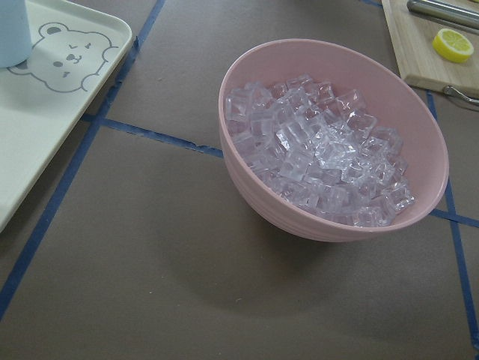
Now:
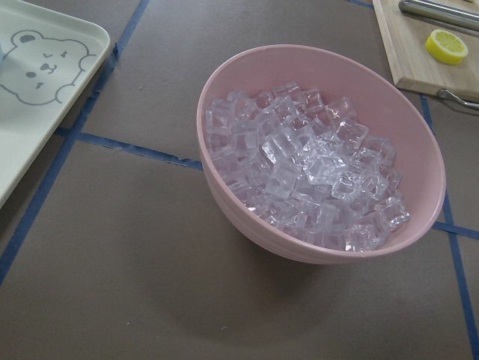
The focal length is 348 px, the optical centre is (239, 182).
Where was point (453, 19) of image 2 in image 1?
[460, 19]
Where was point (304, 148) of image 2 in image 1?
[317, 135]
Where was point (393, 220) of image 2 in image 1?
[398, 204]
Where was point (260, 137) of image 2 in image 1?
[274, 125]
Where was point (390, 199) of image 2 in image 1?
[396, 184]
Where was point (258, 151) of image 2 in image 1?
[273, 138]
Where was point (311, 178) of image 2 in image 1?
[323, 162]
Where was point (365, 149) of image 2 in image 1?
[373, 138]
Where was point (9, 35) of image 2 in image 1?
[37, 27]
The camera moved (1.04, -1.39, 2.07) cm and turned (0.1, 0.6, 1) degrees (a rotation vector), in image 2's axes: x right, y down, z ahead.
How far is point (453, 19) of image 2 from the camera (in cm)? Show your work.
Same point in image 1: (460, 19)
Lens distortion: small
With the camera's turn undone = (460, 19) rotated by (-0.1, -0.6, -1) degrees = (452, 17)
Shift in y = 17 - 19 = -2 px, too small to triangulate
Depth ≈ 55.4 cm
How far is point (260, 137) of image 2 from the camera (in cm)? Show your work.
Same point in image 1: (274, 125)
Lens distortion: small
With the camera's turn undone = (274, 125) rotated by (-0.1, -0.6, -1) degrees = (269, 125)
Shift in y = 125 - 137 = -12 px
Pixels from centre = 125 - 182 = -57 px
Depth = (focal length · move down - pixels from centre · move ahead) / shift = (348 · (-1.39) - (-57) · 2.07) / (-12) = (-483.72 - (-117.99)) / (-12) = -365.73 / (-12) = 30.5 cm
